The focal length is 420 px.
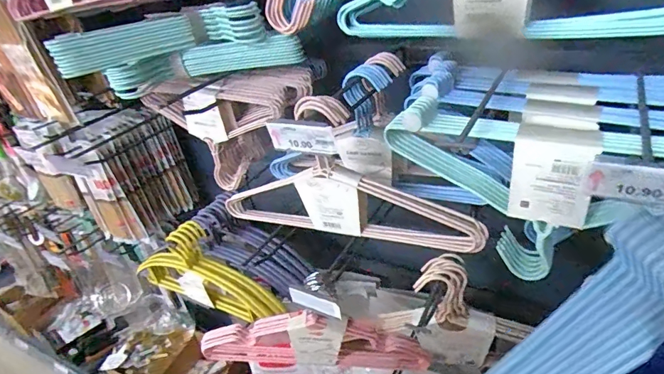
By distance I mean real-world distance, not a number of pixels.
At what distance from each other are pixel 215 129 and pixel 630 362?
653 millimetres

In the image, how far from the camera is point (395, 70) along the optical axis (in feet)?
2.23

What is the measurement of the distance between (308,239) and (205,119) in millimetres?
408

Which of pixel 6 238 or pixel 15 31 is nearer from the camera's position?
pixel 15 31

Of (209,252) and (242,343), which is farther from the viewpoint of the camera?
(209,252)

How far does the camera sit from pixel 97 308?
5.003 feet

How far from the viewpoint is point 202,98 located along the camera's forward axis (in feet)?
2.28

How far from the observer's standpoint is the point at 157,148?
1.06 metres

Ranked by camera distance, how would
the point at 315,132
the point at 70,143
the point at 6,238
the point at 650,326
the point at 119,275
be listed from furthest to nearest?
the point at 119,275 → the point at 6,238 → the point at 70,143 → the point at 315,132 → the point at 650,326

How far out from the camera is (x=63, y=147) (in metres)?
1.03

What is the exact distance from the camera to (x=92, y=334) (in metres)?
1.60

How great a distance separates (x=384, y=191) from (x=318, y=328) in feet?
0.96

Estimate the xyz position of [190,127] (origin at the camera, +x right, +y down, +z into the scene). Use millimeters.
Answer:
(-246, -104, 734)

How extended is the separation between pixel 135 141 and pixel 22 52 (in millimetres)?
277

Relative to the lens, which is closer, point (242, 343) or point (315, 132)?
point (315, 132)

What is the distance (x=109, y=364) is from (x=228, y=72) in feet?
4.22

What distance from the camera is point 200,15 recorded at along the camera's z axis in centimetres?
63.6

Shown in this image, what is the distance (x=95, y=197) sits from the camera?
102.6 centimetres

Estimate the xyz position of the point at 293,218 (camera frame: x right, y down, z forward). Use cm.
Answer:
(-6.1, 5.0, 66.0)

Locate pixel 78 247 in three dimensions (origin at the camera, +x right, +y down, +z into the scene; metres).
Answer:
(-0.746, 0.179, 1.253)

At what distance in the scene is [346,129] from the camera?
0.66 metres

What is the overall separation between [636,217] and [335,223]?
42.2cm

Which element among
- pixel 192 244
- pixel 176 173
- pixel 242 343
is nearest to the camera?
pixel 242 343
